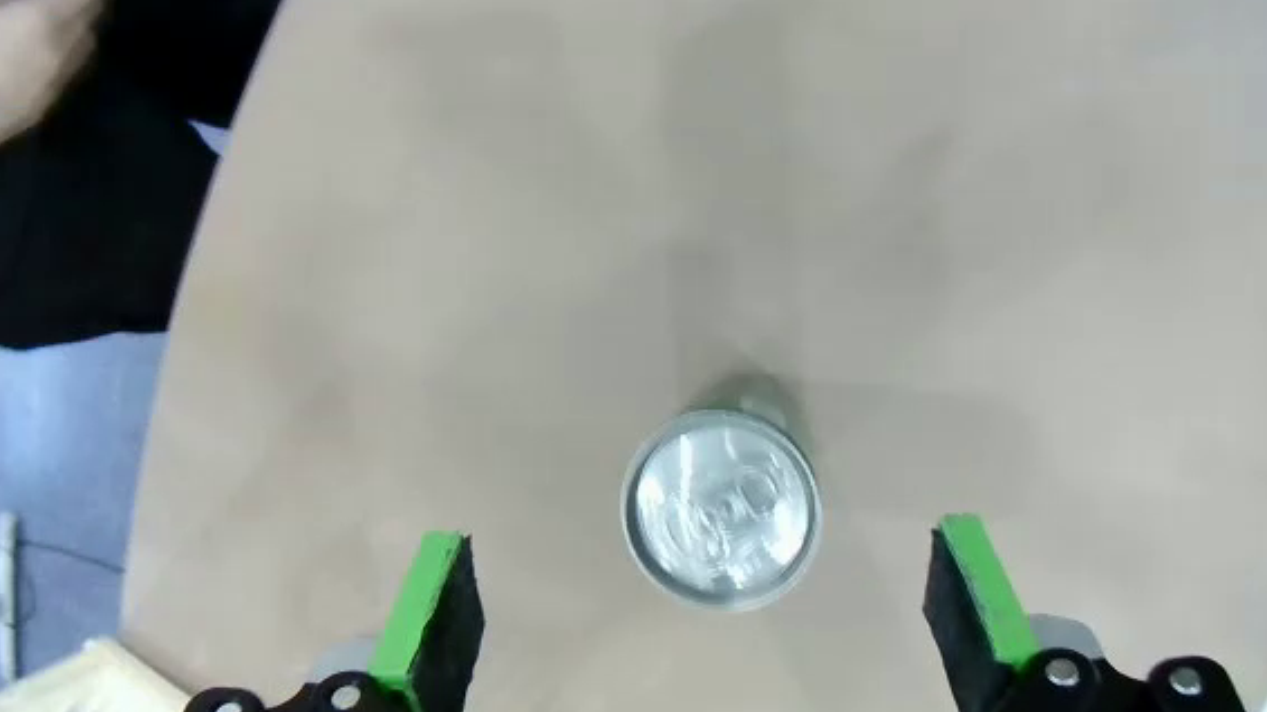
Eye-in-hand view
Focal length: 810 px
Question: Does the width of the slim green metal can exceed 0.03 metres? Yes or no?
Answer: Yes.

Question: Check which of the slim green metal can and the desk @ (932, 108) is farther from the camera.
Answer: The desk.

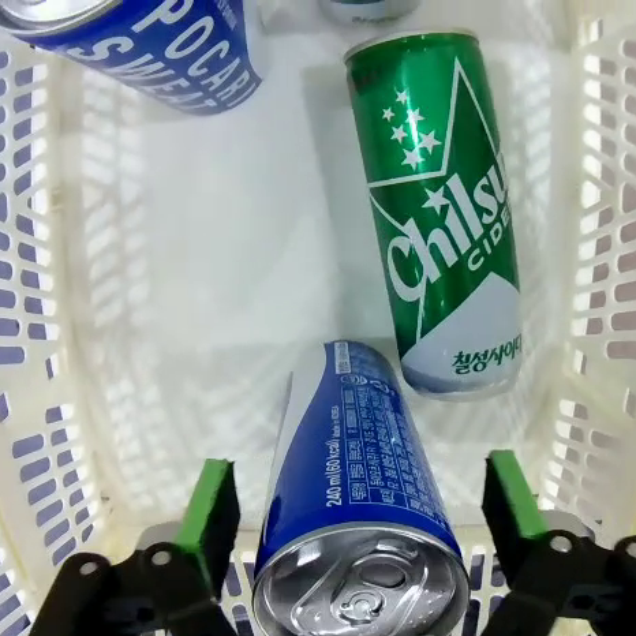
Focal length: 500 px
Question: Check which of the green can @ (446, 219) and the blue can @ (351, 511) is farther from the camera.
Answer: The green can.

